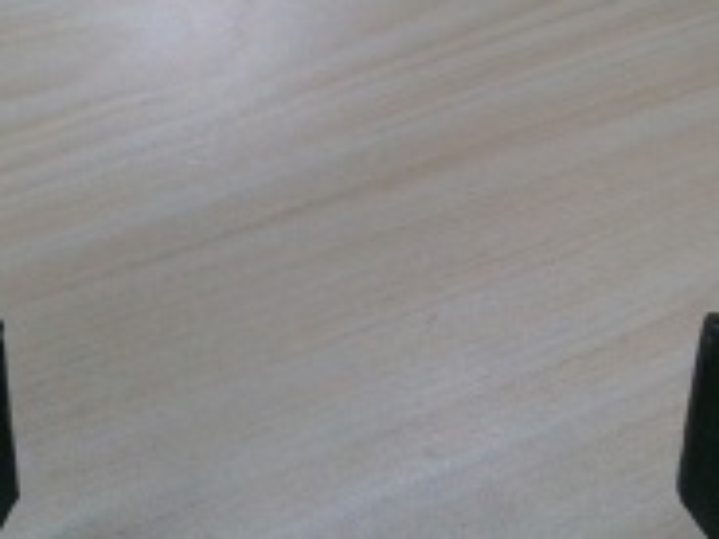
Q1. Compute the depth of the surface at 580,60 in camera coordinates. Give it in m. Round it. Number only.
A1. 0.19

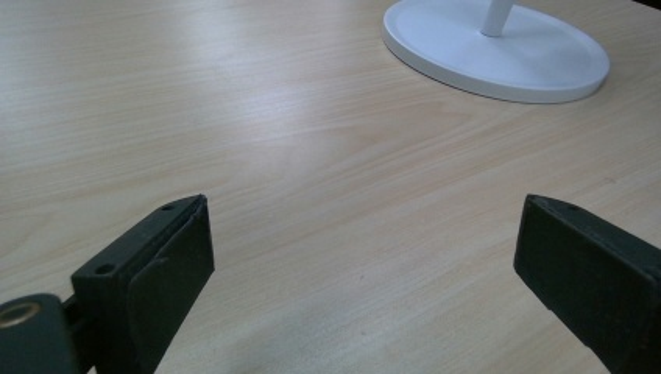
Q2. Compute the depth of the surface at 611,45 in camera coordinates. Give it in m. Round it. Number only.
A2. 0.35

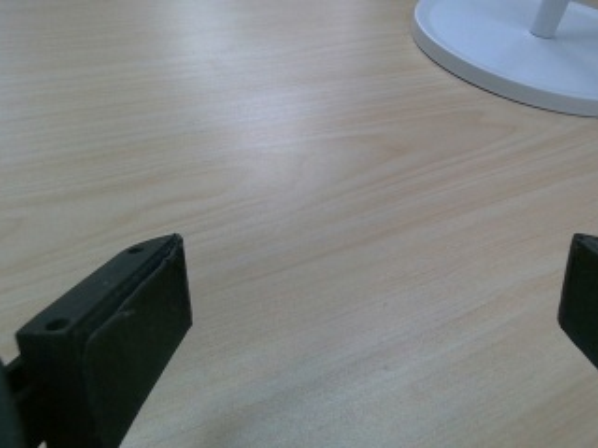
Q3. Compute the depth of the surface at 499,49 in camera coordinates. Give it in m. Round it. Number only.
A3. 0.28

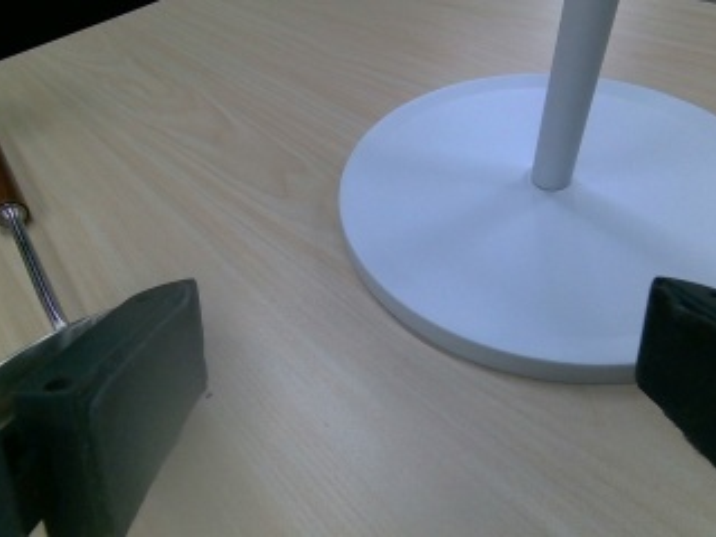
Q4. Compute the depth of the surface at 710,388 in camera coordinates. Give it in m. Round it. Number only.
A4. 0.08

